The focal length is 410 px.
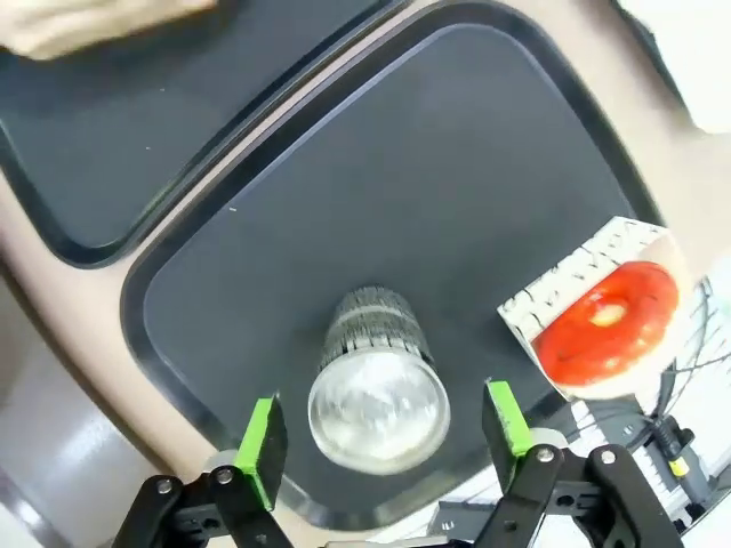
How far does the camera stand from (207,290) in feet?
0.824

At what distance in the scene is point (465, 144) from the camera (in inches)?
9.07

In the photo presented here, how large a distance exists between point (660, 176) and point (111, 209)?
38.0cm

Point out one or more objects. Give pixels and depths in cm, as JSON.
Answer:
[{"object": "can", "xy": [378, 389], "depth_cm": 14.2}]

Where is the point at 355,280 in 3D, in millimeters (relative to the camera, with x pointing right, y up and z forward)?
(-6, -1, 250)

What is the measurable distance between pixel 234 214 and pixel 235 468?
0.172m

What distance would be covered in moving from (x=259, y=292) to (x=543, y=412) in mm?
211

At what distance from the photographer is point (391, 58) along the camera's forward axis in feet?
0.716

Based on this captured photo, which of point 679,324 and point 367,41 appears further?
point 367,41

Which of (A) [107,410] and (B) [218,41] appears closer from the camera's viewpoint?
(B) [218,41]

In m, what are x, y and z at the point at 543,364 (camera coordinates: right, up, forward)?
(0.094, -0.045, 0.202)

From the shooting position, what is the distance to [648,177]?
9.22 inches

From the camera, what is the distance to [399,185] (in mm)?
236

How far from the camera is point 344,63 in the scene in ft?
0.724

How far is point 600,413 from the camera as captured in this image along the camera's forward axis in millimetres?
426

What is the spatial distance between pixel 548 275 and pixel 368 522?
0.746 feet

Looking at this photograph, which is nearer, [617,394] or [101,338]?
[617,394]

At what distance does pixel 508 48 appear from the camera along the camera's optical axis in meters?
0.215
